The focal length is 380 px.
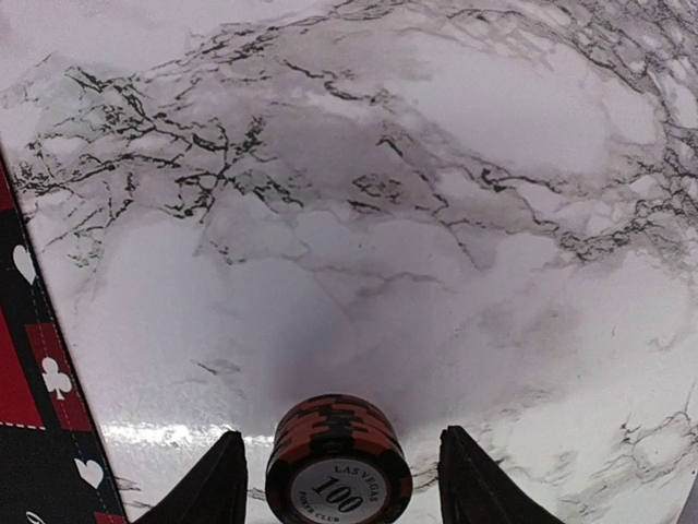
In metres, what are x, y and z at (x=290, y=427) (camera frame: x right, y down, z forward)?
(-0.014, 0.048, 0.100)

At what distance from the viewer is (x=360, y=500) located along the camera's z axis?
0.088 meters

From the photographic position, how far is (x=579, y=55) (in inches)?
4.19

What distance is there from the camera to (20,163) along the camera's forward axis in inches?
3.90

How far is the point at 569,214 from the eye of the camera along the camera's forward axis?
0.366 ft

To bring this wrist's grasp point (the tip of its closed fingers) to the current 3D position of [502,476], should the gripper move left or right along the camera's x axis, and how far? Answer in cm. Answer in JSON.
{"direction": "right", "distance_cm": 3.4}

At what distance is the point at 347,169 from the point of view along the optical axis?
0.106m

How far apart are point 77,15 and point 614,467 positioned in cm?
29.4

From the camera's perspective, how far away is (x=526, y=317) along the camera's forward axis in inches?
4.48

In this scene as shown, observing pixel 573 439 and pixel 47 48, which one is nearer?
pixel 47 48

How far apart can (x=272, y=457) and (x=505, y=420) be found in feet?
0.268

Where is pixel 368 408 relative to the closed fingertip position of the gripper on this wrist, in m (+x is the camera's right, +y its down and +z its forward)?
(0.007, -0.007, 0.014)

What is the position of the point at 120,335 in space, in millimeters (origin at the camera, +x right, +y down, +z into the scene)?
(-72, 25, 107)

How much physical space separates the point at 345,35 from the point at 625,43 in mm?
119

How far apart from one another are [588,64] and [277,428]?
0.559ft

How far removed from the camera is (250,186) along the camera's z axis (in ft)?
0.346

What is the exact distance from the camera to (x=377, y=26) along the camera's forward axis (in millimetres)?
103

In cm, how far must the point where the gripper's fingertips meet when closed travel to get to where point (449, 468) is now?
2.9

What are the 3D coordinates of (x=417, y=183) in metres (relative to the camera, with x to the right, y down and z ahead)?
(0.023, -0.022, 0.108)

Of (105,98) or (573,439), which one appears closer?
(105,98)

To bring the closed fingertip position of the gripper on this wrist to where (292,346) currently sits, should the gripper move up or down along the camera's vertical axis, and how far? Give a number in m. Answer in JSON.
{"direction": "up", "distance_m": 0.026}

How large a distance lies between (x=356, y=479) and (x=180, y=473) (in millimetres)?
70

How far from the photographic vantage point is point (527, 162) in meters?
0.109

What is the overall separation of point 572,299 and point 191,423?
137mm
